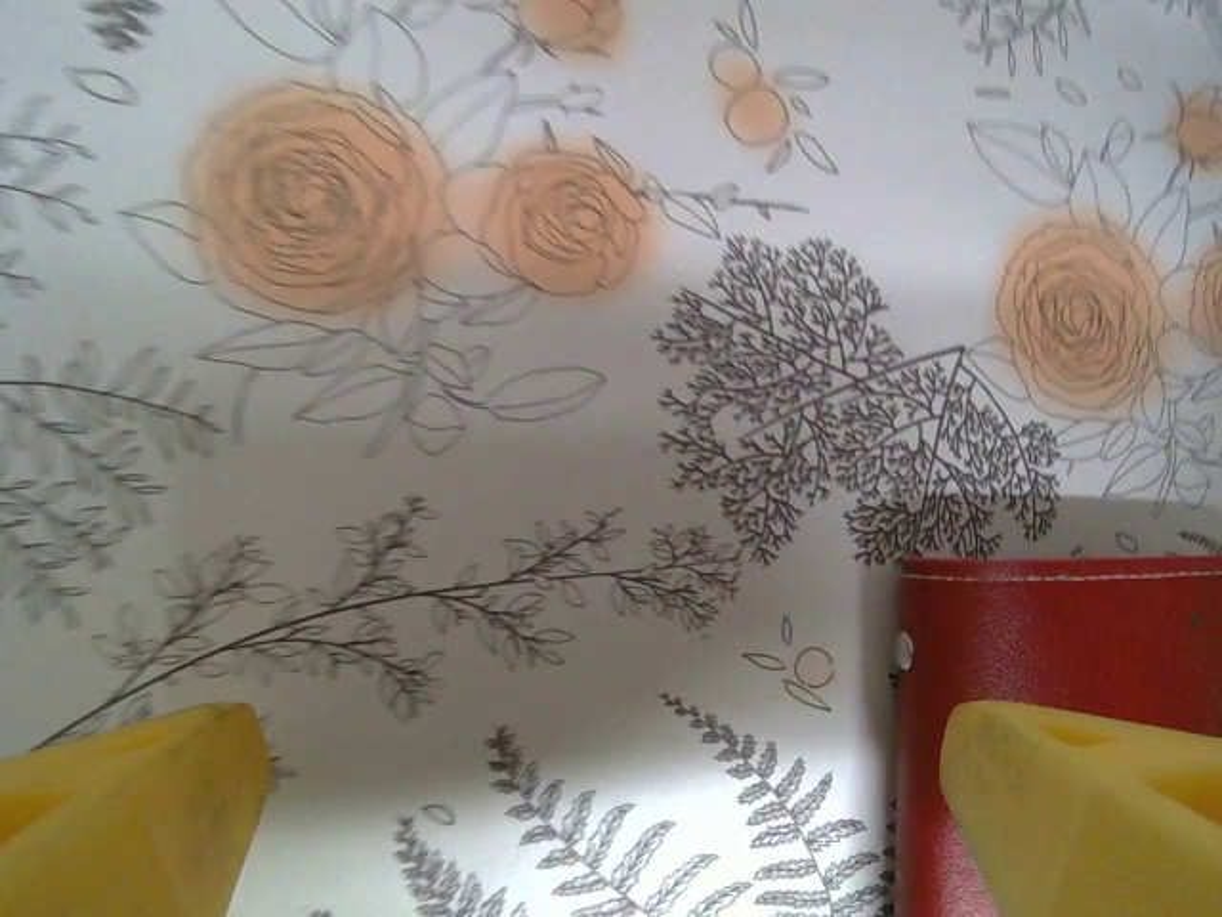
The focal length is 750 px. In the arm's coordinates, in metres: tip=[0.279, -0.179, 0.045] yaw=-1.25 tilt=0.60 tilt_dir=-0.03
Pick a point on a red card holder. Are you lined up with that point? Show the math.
Red card holder: at (1104, 639)
Where the gripper would land if lowered vertically: (586, 685)
Gap right in the image ≈ 0.083 m
Gap up in the image ≈ 0.007 m
Image right, in the arm's axes = (cos(yaw), sin(yaw)) = (cos(-1.25), sin(-1.25)) = (0.315, -0.949)
Image up, in the arm's axes = (-sin(yaw), cos(yaw)) = (0.949, 0.315)
Move = gap right × image right + gap up × image up = 0.083 × (0.315, -0.949) + 0.007 × (0.949, 0.315) = (0.033, -0.077) m
Target = tip + move = (0.279, -0.179) + (0.033, -0.077) = (0.312, -0.256) m
Distance to move = √(0.033² + (-0.077)²) = 0.084 m
Lined up (within 0.02 m)? 0.084 ≥ 0.02, so no
